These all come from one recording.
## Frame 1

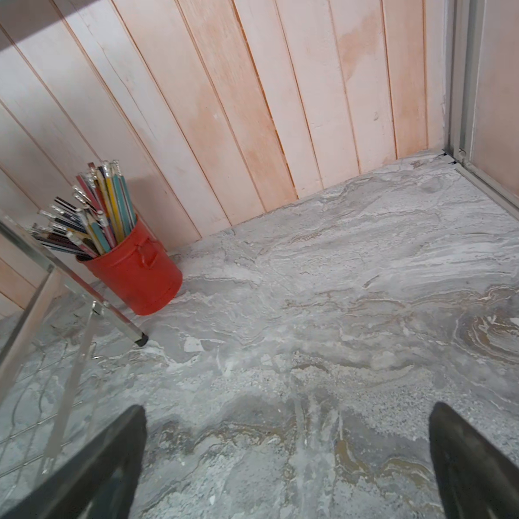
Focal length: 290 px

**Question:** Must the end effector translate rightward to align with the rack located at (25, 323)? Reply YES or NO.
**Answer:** NO.

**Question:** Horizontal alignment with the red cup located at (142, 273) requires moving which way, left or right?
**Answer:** Left.

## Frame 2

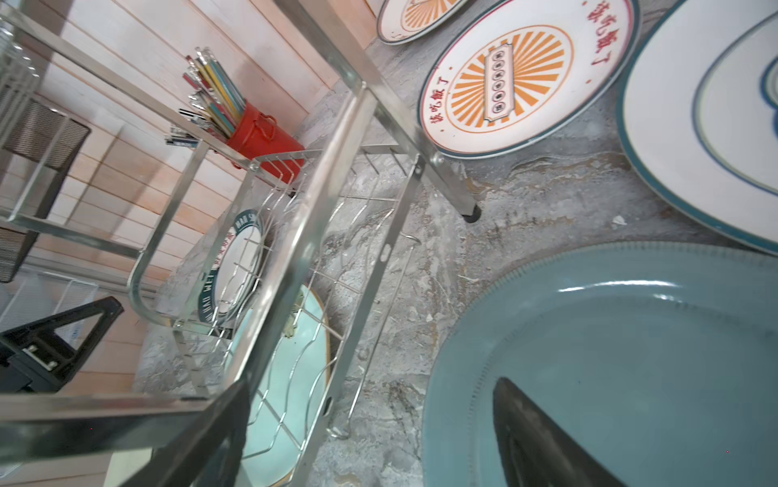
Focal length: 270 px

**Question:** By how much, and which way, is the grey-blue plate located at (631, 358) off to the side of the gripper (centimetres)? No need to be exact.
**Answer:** Right: 14 centimetres.

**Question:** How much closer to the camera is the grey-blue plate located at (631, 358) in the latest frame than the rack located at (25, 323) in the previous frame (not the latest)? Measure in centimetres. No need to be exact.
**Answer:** 11 centimetres.

